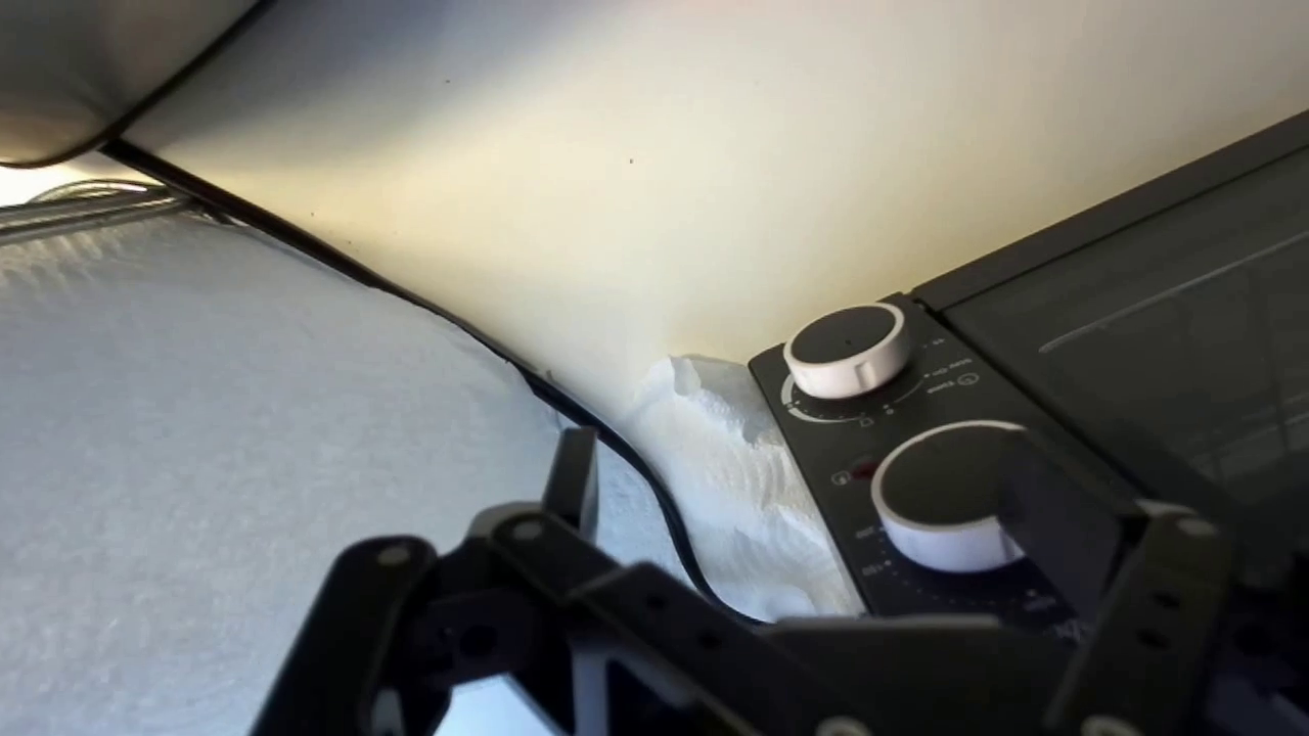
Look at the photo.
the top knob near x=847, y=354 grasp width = 3.9 cm
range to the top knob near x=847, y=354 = 24.2 cm
